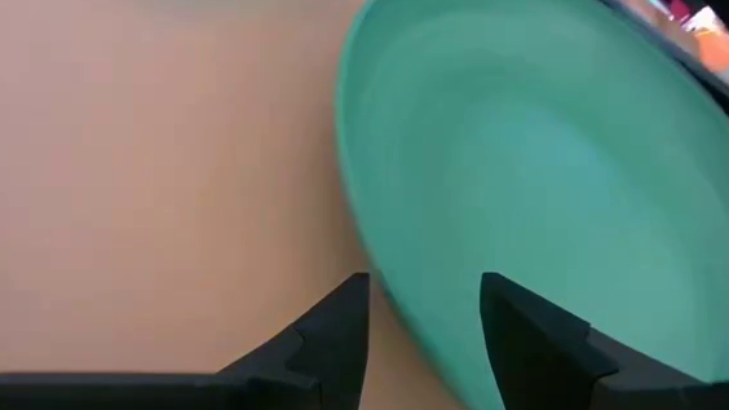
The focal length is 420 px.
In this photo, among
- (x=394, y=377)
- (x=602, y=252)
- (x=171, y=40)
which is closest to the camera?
(x=394, y=377)

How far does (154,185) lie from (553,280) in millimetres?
153

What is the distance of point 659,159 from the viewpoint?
0.734 feet

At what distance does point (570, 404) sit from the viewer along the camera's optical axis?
6.2 centimetres

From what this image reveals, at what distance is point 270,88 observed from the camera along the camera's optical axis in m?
0.167

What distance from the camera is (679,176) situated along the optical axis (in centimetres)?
22.1

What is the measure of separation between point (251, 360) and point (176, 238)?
0.257 feet

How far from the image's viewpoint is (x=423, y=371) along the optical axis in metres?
0.136

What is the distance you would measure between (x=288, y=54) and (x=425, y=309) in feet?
0.387

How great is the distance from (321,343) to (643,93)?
0.249 m

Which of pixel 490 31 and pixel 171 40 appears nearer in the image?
pixel 171 40

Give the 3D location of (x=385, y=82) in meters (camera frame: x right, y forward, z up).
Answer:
(0.009, 0.175, 0.051)

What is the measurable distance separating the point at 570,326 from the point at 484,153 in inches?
4.95

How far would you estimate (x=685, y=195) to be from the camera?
0.712ft

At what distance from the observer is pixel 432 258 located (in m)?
0.152

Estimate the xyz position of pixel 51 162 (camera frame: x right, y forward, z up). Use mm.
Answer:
(-91, 126, 12)

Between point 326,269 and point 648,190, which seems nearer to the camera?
point 326,269

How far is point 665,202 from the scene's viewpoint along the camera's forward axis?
0.216 metres

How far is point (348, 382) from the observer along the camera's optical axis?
7.5 cm

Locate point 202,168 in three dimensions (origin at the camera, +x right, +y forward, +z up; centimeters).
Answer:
(-5.4, 14.2, 1.2)

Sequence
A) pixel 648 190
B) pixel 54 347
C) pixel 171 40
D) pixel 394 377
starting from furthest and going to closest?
pixel 648 190, pixel 171 40, pixel 394 377, pixel 54 347

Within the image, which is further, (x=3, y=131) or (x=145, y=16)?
(x=145, y=16)

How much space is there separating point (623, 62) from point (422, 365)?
20.9cm
